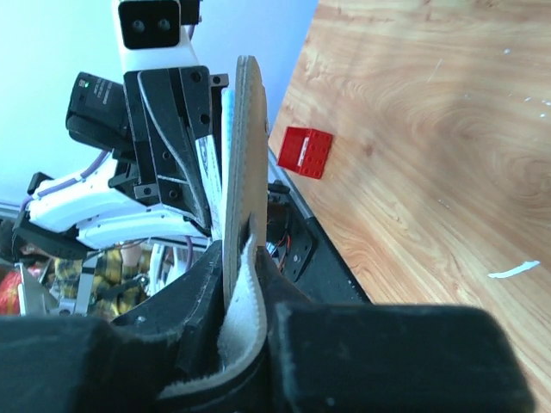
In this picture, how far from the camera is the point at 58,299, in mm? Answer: 881 mm
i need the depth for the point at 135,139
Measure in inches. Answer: 10.6 in
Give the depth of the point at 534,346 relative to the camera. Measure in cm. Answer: 22.4 cm
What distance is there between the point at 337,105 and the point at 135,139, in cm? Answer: 31.7 cm
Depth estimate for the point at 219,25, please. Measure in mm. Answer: 679 mm
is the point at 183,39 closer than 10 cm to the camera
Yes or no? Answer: no
